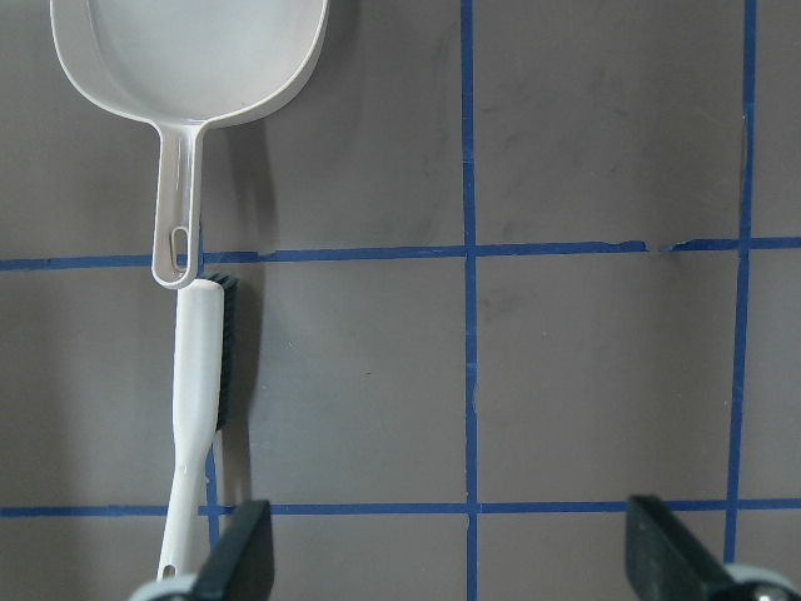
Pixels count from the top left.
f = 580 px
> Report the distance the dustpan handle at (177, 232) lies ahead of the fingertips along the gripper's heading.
The dustpan handle at (177, 232): 33.1 cm.
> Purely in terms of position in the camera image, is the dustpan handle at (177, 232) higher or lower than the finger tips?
The dustpan handle at (177, 232) is higher in the camera image.
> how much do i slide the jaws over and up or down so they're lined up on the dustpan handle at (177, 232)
Move 20.1 cm left and 8.5 cm up.
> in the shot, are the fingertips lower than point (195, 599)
No.
